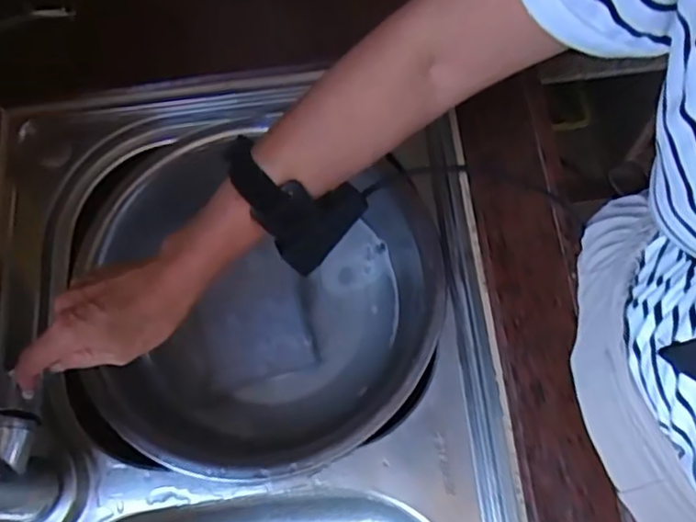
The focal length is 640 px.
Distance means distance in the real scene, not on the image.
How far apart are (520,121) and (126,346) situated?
0.367m

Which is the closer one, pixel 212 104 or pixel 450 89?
pixel 450 89

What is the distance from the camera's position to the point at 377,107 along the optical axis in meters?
0.371

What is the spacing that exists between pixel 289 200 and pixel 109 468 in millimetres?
280

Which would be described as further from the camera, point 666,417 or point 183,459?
point 183,459

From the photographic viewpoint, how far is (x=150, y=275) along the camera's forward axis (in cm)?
41.7

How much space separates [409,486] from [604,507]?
0.465 feet

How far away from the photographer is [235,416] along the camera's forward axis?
60.8 centimetres

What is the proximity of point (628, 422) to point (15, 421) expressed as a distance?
407 millimetres

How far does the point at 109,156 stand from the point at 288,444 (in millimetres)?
317

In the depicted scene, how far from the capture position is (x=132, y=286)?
1.375 ft

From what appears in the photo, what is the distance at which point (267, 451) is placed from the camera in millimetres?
529

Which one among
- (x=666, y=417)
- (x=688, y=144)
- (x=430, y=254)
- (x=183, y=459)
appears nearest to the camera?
(x=688, y=144)

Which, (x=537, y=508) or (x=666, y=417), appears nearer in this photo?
(x=666, y=417)

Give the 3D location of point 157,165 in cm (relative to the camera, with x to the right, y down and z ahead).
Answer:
(-18.1, -9.0, 61.1)

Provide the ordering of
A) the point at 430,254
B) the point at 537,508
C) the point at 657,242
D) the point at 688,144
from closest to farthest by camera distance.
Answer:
the point at 688,144 → the point at 657,242 → the point at 537,508 → the point at 430,254

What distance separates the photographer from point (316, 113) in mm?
378

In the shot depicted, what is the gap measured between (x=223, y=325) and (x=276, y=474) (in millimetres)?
202

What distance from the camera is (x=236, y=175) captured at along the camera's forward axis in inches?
15.87

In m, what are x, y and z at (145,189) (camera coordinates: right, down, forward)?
(-0.193, -0.068, 0.612)

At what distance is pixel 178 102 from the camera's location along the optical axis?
2.008 ft

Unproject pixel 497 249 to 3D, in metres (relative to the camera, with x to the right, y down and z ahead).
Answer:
(0.122, -0.009, 0.525)

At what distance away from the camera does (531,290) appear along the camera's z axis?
0.514m
